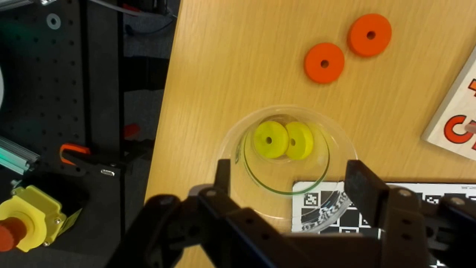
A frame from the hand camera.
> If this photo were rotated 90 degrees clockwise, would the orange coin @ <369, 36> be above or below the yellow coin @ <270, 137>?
Below
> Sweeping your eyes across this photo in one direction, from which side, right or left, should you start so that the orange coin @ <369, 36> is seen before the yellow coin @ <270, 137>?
Right
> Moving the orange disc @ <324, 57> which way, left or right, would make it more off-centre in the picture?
Right
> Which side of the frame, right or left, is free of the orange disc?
Left
